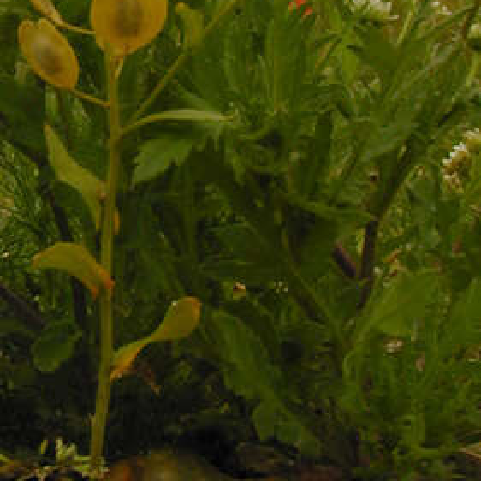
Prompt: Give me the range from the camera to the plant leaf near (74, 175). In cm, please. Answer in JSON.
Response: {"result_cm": 34.6}

